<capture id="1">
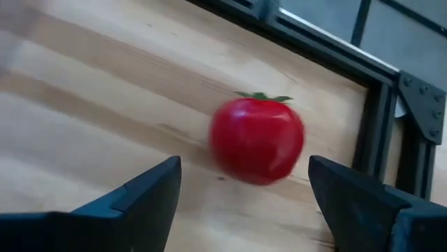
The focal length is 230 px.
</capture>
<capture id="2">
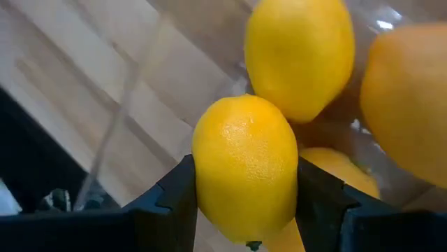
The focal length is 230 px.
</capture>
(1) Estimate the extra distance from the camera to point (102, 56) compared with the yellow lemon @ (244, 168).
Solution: 11.9 cm farther.
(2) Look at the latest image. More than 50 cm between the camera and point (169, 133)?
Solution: No
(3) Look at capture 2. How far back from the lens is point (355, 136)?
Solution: Around 14.8 cm.
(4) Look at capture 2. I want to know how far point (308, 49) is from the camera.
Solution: Somewhere near 9.9 cm.
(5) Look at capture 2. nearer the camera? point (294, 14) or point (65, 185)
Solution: It's point (294, 14).
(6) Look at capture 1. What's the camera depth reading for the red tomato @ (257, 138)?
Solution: 15.4 cm from the camera.
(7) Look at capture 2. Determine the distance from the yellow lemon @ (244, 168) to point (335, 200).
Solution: About 3.1 cm.
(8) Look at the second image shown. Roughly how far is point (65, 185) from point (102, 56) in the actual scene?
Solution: Best guess: 16.9 cm.
